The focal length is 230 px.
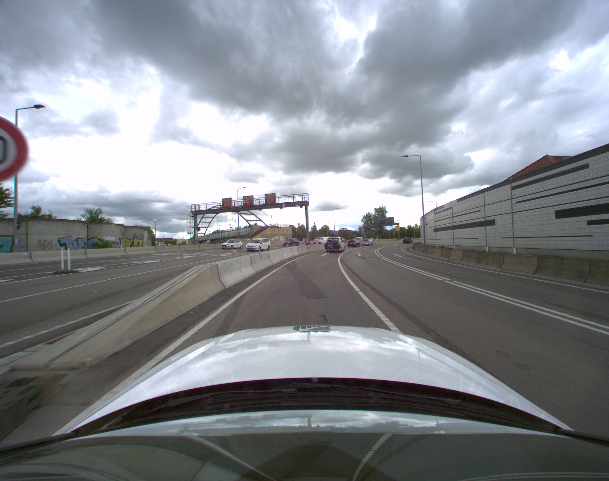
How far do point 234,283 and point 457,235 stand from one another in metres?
20.0

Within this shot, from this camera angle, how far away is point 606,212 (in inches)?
344

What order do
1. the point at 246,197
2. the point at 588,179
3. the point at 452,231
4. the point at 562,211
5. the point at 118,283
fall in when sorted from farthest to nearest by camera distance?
the point at 246,197 > the point at 452,231 > the point at 562,211 > the point at 588,179 > the point at 118,283

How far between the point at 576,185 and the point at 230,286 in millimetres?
14778

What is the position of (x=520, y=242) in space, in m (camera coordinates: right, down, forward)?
(11.92, 0.20, 12.81)

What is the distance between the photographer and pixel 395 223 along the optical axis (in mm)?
77552

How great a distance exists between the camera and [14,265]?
51.1 ft

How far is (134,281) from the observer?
8.93 m

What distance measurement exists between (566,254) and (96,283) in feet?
65.3

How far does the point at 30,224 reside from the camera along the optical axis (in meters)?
21.1

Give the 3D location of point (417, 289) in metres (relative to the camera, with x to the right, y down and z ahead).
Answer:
(3.36, 1.54, 7.04)

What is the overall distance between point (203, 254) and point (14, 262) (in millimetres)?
12448

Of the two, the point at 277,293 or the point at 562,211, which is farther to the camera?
the point at 562,211

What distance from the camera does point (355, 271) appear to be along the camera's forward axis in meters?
11.2

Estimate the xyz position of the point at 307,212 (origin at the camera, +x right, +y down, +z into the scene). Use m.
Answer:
(-0.14, -3.51, 30.15)

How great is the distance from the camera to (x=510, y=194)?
13.4 m

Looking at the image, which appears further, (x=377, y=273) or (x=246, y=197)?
(x=246, y=197)

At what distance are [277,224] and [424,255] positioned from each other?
4224 cm

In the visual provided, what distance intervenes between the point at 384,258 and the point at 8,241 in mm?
33415

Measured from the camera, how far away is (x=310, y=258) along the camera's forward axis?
62.3ft

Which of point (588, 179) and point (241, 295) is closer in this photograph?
point (241, 295)

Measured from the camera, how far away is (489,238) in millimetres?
15505

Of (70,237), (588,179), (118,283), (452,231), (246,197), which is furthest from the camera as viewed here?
(246,197)
